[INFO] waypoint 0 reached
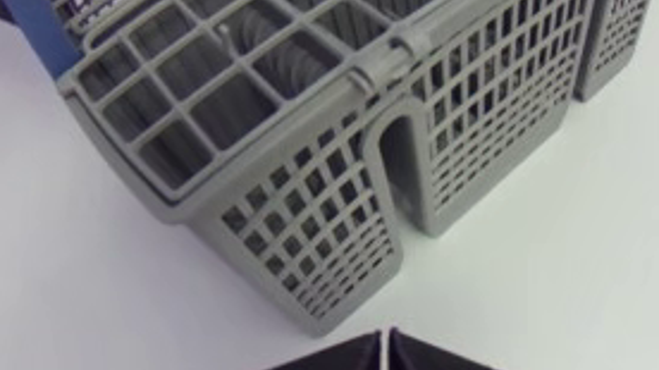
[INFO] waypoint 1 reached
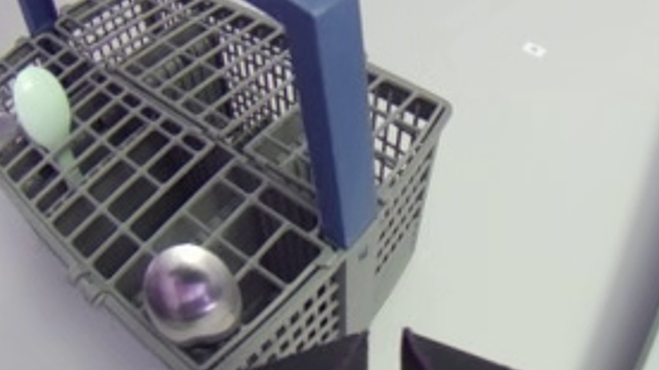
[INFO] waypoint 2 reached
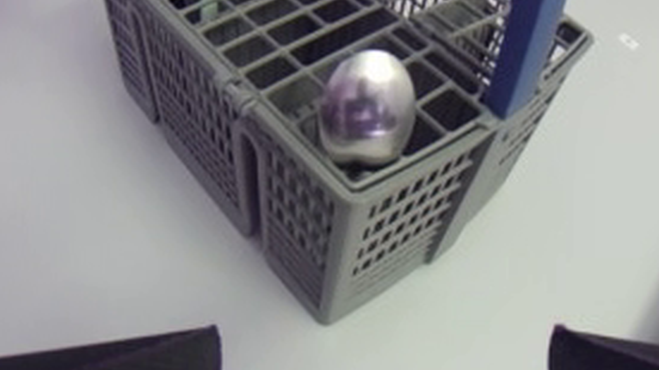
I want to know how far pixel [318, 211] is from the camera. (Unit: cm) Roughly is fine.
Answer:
about 18 centimeters
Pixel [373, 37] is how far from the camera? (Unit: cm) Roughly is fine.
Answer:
about 20 centimeters
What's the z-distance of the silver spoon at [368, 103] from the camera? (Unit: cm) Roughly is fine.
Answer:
about 15 centimeters
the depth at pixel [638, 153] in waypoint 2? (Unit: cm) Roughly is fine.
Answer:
about 34 centimeters
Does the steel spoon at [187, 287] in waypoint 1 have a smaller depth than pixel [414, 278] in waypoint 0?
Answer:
yes
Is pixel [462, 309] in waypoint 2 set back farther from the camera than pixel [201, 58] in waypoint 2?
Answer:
yes
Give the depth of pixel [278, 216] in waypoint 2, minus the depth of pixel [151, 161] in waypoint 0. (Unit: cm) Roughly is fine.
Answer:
11 centimeters
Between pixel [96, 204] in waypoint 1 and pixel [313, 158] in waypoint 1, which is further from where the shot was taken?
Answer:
pixel [96, 204] in waypoint 1
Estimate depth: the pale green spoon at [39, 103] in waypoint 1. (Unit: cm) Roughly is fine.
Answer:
about 21 centimeters
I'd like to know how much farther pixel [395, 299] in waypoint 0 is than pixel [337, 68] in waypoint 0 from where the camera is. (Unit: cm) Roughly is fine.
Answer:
about 9 centimeters
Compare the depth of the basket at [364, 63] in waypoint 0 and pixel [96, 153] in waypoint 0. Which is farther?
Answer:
pixel [96, 153] in waypoint 0
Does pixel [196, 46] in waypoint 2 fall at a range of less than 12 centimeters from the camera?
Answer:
no
